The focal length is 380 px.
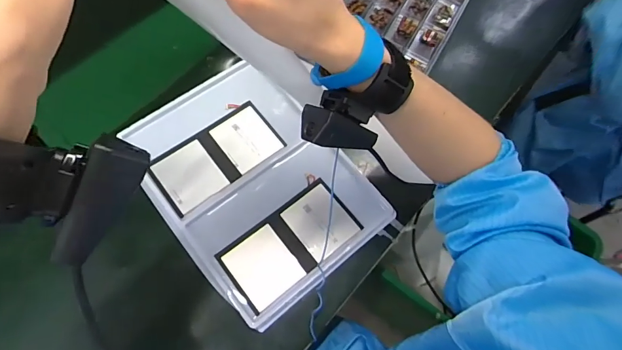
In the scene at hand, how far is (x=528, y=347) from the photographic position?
237 millimetres

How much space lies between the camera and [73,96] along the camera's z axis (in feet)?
1.859

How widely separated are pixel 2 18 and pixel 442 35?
52.9 cm

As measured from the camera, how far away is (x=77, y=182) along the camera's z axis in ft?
0.623

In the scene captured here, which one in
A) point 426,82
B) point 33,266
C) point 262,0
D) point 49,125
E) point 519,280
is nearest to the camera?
point 262,0

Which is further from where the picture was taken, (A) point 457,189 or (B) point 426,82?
(A) point 457,189

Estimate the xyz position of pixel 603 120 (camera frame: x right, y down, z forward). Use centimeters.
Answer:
(48.5, -9.0, 62.2)

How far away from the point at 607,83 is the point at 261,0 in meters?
0.510

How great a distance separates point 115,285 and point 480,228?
42.4 cm

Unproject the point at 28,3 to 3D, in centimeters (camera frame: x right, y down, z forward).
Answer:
(-11.5, -7.0, 15.4)

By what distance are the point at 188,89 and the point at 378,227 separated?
0.336 m

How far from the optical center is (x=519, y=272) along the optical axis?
0.293 metres

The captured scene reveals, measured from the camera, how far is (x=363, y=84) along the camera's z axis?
280 mm

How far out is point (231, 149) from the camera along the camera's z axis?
1.734 feet

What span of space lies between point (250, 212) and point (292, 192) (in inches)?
2.51

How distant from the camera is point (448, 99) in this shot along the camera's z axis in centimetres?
31.0

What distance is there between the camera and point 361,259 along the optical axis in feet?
1.581

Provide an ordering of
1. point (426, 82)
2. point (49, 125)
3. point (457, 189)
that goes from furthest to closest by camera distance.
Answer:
point (49, 125)
point (457, 189)
point (426, 82)

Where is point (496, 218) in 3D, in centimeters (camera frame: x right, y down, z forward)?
(15.5, 3.6, 31.4)

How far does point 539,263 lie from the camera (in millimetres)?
297

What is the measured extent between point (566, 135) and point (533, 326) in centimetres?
58.0

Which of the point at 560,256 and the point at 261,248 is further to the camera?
the point at 261,248

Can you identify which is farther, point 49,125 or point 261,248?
point 49,125
